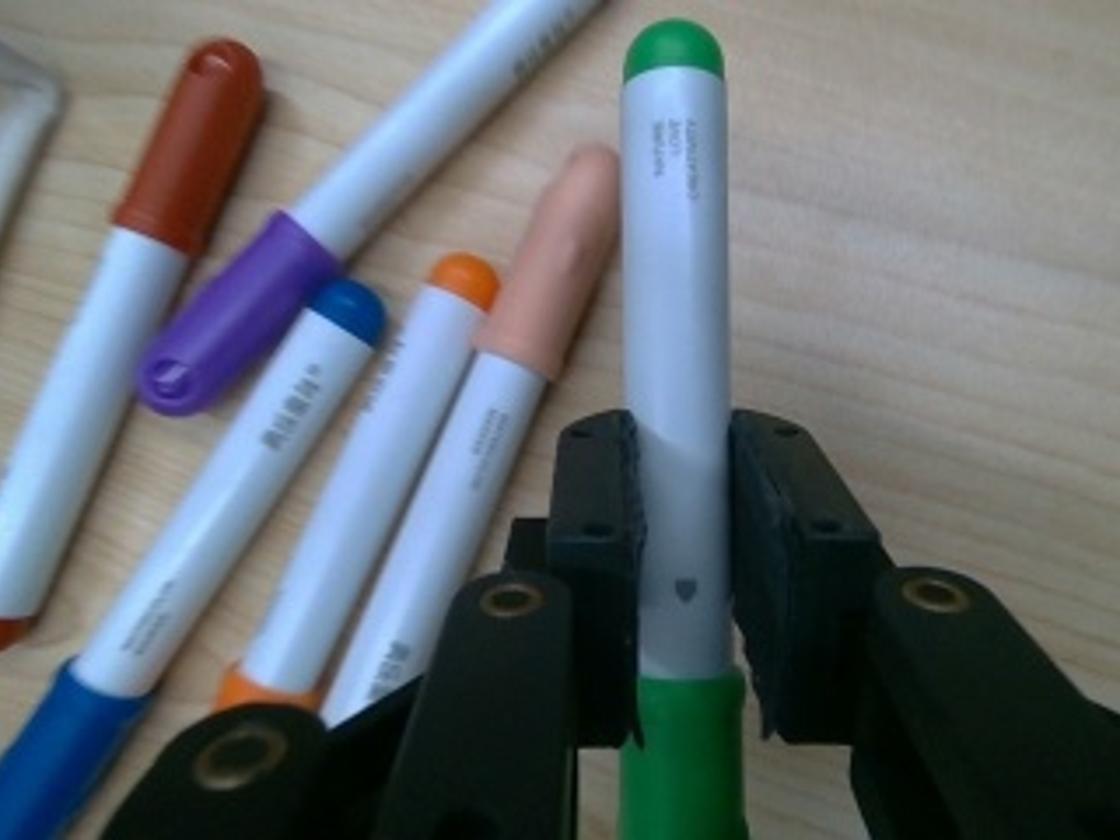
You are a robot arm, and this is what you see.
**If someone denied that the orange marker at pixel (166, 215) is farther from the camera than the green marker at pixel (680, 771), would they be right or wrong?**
Wrong

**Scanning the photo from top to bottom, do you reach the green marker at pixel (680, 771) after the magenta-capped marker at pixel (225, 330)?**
Yes

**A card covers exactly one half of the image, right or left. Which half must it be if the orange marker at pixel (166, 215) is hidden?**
Left

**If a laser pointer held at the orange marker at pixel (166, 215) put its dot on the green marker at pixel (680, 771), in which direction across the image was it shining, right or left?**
Right

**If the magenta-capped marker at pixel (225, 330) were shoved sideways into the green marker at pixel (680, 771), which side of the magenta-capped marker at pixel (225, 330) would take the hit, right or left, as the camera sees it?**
Right

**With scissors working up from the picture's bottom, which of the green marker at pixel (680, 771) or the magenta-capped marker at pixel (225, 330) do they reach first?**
The green marker

